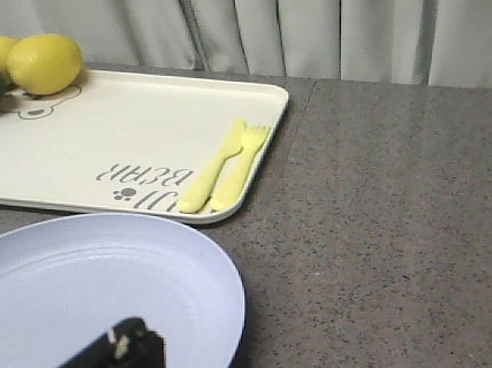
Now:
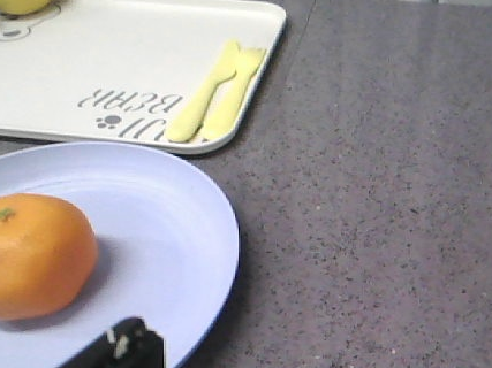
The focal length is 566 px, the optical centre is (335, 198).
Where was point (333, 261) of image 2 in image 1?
[331, 324]
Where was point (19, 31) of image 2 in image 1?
[42, 110]
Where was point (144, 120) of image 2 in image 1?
[157, 192]
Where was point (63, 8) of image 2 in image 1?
[84, 89]
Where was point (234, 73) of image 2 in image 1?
[241, 148]
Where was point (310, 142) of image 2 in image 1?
[310, 212]
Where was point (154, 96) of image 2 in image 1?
[167, 170]
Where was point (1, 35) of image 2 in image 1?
[26, 113]
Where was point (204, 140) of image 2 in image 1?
[212, 211]
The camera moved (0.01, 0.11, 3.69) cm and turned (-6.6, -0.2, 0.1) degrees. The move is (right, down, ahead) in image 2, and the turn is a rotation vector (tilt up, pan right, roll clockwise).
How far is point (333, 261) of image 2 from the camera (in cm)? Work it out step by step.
Same point in image 1: (331, 324)
Lens distortion: small
Without the rotation = (331, 324) rotated by (6.6, 0.2, -0.1) degrees = (333, 257)
Parallax in y = 257 - 261 = -4 px, too small to triangulate
Estimated depth ≈ 36.4 cm
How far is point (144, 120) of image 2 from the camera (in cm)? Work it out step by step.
Same point in image 1: (157, 192)
Lens distortion: small
Without the rotation = (157, 192) rotated by (6.6, 0.2, -0.1) degrees = (158, 127)
Parallax in x = 158 - 144 = 14 px
Pixels from centre = 158 - 335 = -177 px
Depth = (focal length * move right - pixels from centre * move ahead) / parallax = (566 * 0.01 - (-177) * 3.69) / 14 = (5.66 - (-653.13)) / 14 = 658.79 / 14 = 47.1 cm
